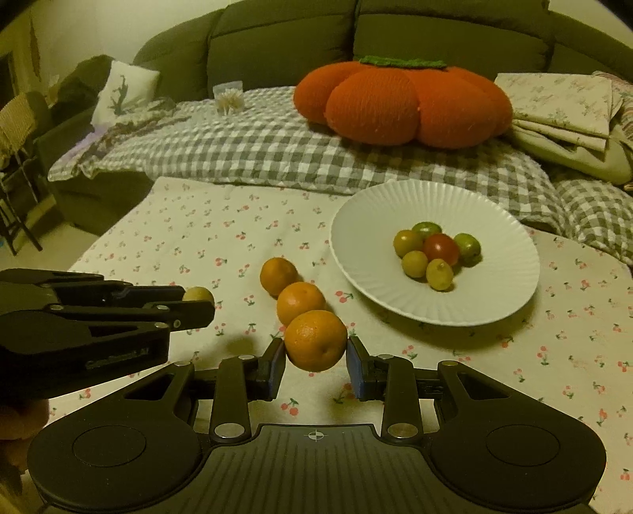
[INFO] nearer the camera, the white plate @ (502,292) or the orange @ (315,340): the orange
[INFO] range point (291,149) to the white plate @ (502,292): 346 mm
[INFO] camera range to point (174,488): 37 mm
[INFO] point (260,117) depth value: 498 mm
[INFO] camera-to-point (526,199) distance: 304 mm
